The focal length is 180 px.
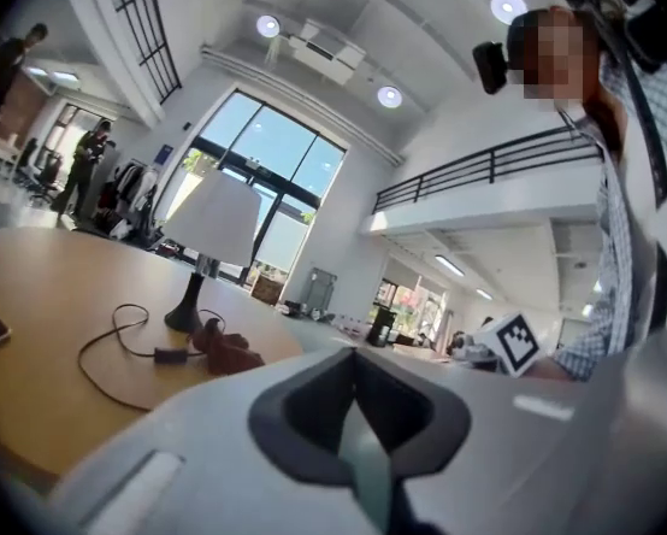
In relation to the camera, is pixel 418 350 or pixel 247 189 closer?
pixel 247 189

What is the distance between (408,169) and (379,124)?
166.0 cm

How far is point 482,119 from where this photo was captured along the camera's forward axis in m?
1.928

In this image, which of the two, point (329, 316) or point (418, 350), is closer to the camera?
point (418, 350)

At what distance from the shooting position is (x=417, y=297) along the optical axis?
5.356 meters

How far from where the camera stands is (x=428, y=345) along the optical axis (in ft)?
16.366

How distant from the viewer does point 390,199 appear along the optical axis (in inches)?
147.69

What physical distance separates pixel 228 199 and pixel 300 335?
2.528 meters

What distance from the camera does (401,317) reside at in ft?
17.143

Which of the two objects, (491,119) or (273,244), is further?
(273,244)

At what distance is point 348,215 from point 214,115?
3.982 metres

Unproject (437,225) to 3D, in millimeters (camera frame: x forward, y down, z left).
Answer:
(2450, -623, -1568)

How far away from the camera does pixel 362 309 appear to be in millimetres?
4546

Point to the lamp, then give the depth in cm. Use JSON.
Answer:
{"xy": [217, 219], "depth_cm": 29.5}

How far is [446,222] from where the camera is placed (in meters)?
2.235

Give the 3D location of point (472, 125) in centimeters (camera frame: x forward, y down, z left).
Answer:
(211.2, -244.8, -237.6)

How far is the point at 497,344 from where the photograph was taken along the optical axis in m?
0.143

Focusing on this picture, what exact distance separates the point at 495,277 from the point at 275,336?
5.041 metres
